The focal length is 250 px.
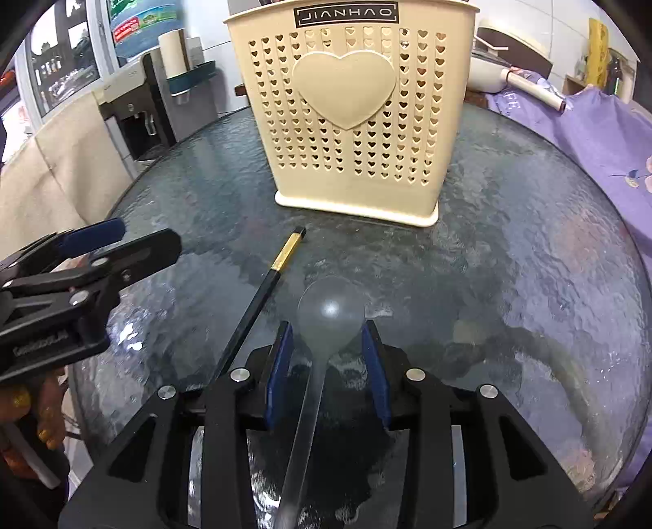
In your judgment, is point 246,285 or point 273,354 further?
point 246,285

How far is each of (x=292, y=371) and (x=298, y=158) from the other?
139 mm

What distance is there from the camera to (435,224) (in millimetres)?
180

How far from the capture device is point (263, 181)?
238 millimetres

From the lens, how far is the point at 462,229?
175mm

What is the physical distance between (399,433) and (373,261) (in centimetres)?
10.7

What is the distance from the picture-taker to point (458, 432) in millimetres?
94

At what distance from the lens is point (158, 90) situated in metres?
0.524

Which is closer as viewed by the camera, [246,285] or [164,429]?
[164,429]

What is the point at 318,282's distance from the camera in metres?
0.157

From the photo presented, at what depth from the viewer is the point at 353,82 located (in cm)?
10.9

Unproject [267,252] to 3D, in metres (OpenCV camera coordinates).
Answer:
(-0.042, -0.008, 0.177)

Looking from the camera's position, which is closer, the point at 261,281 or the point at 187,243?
the point at 261,281

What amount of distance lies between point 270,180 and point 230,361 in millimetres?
178

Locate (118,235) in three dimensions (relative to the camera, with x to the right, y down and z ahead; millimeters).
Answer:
(-157, -21, 142)

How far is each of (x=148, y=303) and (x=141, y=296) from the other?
0.014 meters

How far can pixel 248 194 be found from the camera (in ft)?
0.741

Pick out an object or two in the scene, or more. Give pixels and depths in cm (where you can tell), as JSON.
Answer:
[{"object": "glass table", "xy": [509, 284]}, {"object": "spoon", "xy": [330, 315], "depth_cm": 14.2}, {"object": "chopstick", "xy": [261, 292], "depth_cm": 15.2}, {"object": "cream holder", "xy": [351, 109], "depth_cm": 12.4}]
